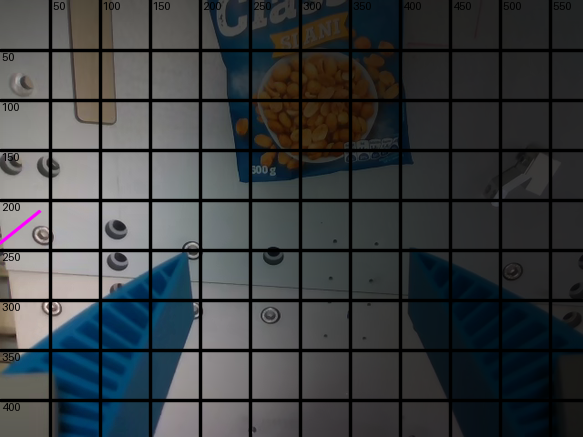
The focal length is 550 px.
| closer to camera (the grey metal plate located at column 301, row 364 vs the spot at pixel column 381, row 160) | the spot at pixel column 381, row 160 |
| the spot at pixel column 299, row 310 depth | 50.2 cm |
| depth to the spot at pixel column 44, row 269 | 48.3 cm |
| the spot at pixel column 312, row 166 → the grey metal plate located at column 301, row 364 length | 20.6 cm |
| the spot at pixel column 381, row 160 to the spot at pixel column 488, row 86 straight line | 10.1 cm |
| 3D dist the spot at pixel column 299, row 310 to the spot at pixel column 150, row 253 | 14.2 cm |
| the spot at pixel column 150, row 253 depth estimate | 47.8 cm |
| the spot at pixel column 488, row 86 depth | 42.5 cm |
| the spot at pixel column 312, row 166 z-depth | 42.3 cm |
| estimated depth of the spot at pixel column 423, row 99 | 42.9 cm |
